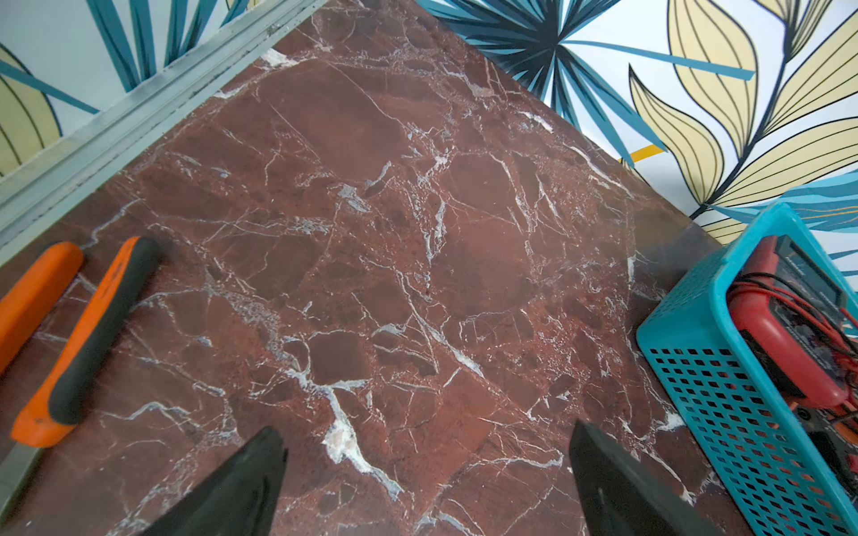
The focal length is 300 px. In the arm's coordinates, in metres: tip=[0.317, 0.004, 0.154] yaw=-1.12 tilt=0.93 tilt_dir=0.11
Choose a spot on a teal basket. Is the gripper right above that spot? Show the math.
Teal basket: at (775, 475)
Going straight down, the gripper lands at: (348, 415)
Gap right in the picture: about 0.358 m
Gap up in the picture: about -0.049 m
Picture right, in the arm's axes = (cos(yaw), sin(yaw)) = (cos(-1.12), sin(-1.12)) = (0.436, -0.900)
Picture up, in the arm's axes = (-sin(yaw), cos(yaw)) = (0.900, 0.436)
Move = gap right * picture right + gap up * picture up = 0.358 * (0.436, -0.900) + (-0.049) * (0.900, 0.436) = (0.112, -0.344) m
New position = tip + move = (0.317, 0.004) + (0.112, -0.344) = (0.429, -0.340) m
Length of the move = sqrt(0.112^2 + (-0.344)^2) = 0.362 m
Lined up (within 0.02 m)? 0.362 >= 0.02, so no
